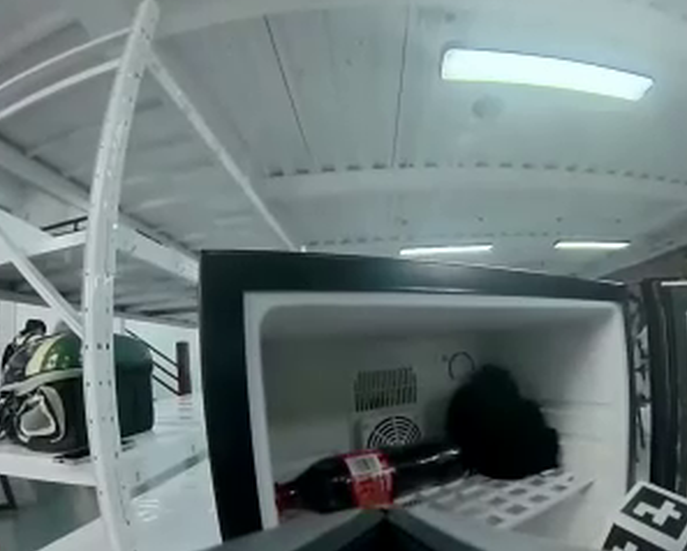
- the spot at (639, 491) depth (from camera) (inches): 8
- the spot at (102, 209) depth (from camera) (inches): 22
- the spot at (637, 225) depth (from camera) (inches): 152
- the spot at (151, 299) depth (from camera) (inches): 45
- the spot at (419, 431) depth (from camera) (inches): 16
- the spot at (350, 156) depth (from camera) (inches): 121
